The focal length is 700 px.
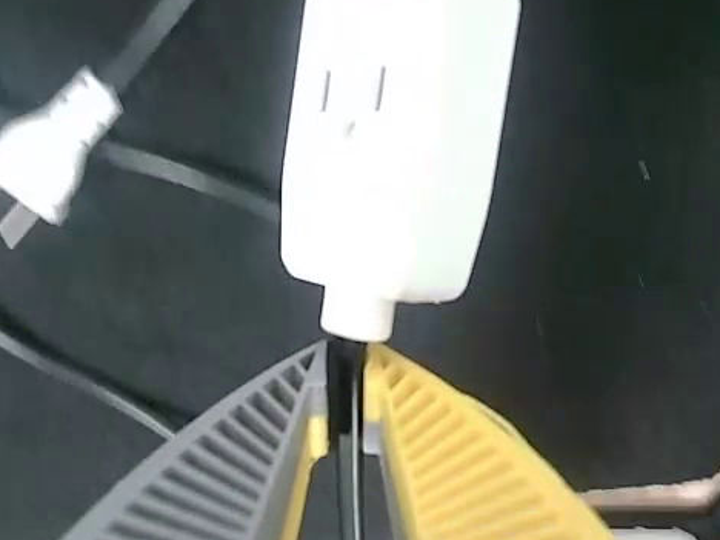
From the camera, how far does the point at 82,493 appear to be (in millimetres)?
264

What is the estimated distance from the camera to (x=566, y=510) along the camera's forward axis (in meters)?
0.086

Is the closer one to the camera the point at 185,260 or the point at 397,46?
the point at 397,46

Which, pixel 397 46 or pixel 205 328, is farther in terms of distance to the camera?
pixel 205 328

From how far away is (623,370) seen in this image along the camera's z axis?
23.3 centimetres

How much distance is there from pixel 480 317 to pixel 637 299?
0.050m

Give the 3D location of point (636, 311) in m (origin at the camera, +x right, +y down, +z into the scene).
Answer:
(0.089, 0.013, 0.224)

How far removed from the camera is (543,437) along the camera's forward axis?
247 millimetres

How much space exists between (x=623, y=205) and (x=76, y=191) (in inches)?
6.45

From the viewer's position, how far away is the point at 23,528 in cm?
27.3

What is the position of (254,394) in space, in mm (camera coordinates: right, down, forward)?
(-17, 20, 112)

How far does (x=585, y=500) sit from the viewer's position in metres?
0.259

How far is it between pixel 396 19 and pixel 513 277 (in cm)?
12.6

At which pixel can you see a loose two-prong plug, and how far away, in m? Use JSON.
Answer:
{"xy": [31, 170], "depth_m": 0.207}

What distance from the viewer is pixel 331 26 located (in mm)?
117

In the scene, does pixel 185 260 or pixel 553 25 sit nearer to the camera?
pixel 553 25

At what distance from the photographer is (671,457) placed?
248 mm

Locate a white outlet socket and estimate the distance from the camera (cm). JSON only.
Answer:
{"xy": [396, 123], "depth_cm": 11.0}

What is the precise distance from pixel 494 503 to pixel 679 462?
0.626 feet

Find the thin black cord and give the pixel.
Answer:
(348,508)
